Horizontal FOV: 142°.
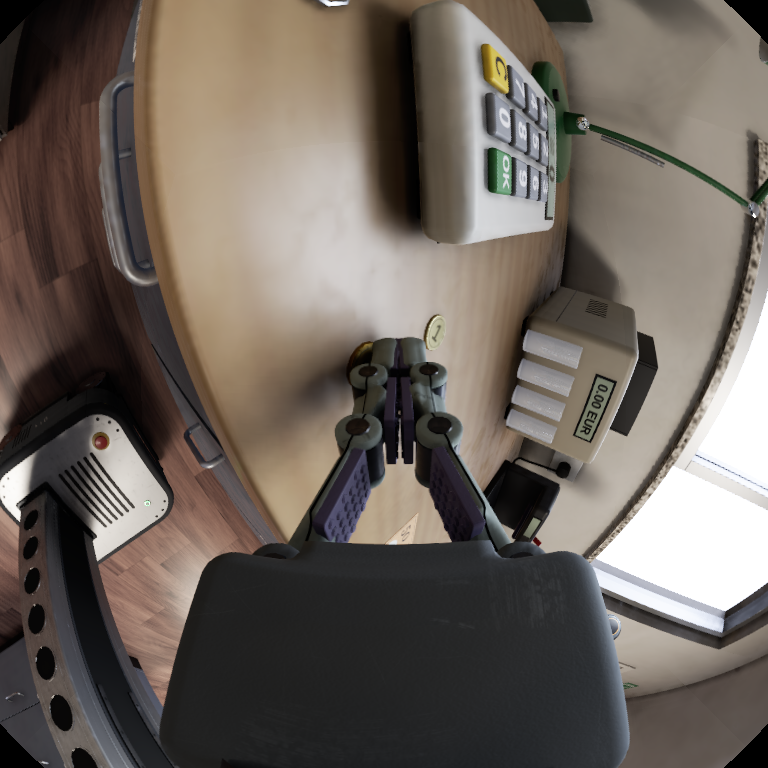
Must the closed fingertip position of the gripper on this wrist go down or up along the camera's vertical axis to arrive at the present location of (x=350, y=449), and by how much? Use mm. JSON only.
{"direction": "down", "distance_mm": 23}

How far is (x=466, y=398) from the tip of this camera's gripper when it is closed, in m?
0.153

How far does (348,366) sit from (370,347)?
1.4 cm

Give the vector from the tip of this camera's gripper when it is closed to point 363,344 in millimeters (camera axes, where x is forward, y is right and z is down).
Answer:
(1, -16, -14)

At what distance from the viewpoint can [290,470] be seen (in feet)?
0.437

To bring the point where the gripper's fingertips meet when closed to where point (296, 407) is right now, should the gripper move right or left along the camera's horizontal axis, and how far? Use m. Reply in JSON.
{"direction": "left", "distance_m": 0.043}

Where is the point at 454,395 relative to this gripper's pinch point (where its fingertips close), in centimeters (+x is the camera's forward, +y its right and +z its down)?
(11.0, 5.1, 1.3)

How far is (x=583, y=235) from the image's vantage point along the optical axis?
430 mm

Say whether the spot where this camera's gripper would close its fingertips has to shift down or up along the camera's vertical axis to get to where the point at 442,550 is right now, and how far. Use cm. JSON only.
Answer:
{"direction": "down", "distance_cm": 3.5}

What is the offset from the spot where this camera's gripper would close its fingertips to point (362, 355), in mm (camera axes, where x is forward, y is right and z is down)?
(2, -17, -9)

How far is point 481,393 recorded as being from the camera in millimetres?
306

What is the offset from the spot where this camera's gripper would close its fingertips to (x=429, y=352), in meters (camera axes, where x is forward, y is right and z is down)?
(0.054, 0.022, -0.016)

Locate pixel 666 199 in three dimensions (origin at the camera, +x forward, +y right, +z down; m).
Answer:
(0.288, 0.465, -0.303)

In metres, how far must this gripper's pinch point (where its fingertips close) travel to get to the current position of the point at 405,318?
0.038

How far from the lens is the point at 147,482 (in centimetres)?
61.3

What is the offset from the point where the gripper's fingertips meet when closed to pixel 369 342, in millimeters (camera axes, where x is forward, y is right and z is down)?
(3, -14, -16)

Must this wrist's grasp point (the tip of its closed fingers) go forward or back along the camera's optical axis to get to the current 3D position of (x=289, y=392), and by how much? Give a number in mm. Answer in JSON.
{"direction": "back", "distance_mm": 21}

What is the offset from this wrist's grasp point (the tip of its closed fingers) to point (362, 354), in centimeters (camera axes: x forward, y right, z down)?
(0.1, -1.7, -1.0)
